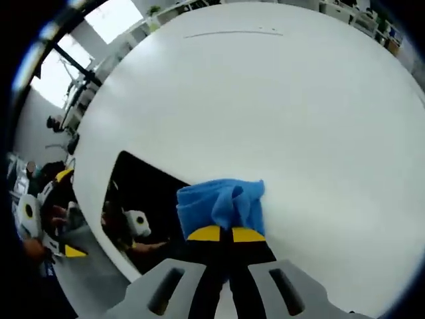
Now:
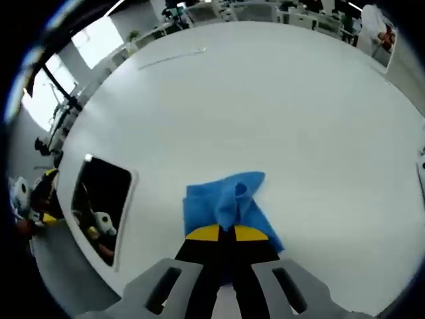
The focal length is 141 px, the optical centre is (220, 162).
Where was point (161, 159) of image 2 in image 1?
[292, 196]
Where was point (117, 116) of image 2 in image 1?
[174, 101]
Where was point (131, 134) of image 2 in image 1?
[222, 141]
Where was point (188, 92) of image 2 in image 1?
[301, 95]
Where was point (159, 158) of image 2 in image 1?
[290, 195]
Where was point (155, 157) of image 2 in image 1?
[282, 191]
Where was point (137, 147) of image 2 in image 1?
[244, 168]
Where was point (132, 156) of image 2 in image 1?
hidden
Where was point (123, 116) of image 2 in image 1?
[189, 104]
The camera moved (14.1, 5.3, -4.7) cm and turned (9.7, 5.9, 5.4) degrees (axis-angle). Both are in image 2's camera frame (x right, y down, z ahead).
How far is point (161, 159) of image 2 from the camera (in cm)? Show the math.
Match in image 1: (292, 196)
Lens distortion: too large to triangulate
Depth: about 17.2 cm
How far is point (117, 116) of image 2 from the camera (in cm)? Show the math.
Match in image 1: (174, 101)
Lens distortion: too large to triangulate
Depth: about 25.3 cm
